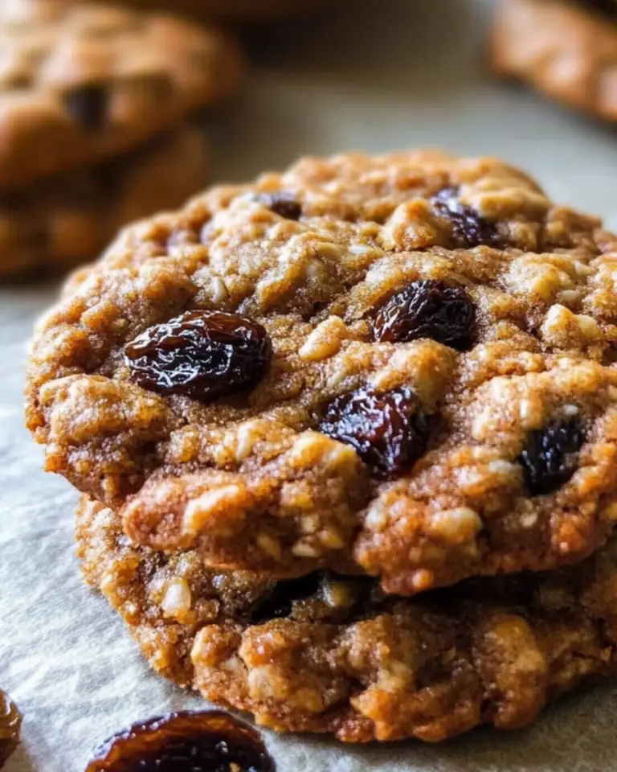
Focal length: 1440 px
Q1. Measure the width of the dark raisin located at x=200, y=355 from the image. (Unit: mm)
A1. 10 millimeters

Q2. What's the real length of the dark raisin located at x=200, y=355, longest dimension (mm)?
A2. 16 millimeters

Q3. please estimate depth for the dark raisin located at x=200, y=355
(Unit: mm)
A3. 160 millimeters

